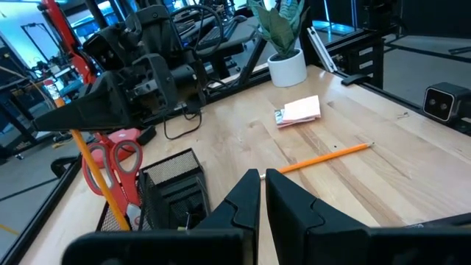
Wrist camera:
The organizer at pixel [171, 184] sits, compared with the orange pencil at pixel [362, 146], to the left in the photo.
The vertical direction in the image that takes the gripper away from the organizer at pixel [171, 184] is up.
